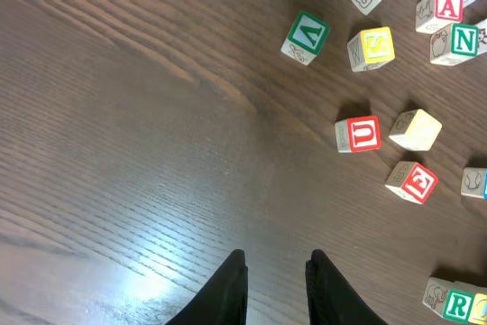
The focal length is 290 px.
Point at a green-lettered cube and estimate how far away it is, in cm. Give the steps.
Position in the image: (305, 40)
Edges: (295, 59), (316, 18)
Size in pixels = √((316 − 295)² + (59 − 18)²) = 46 px
Actual size ≈ 3.9 cm
Distance from the camera = focal length × actual size / size in pixels = 290 × 3.9 / 46 = 24.6 cm
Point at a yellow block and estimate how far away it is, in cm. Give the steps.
Position in the image: (377, 37)
Edges: (375, 29), (380, 61)
Size in pixels = √((380 − 375)² + (61 − 29)²) = 32 px
Actual size ≈ 2.9 cm
Distance from the camera = focal length × actual size / size in pixels = 290 × 2.9 / 32 = 26.3 cm
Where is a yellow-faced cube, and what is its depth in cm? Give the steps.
Position in the image: (418, 127)
Edges: (398, 120), (434, 141)
Size in pixels = √((434 − 398)² + (141 − 120)²) = 42 px
Actual size ≈ 3.9 cm
Distance from the camera = focal length × actual size / size in pixels = 290 × 3.9 / 42 = 26.9 cm
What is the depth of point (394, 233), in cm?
30.5
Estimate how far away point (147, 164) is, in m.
0.27
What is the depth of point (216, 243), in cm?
27.6
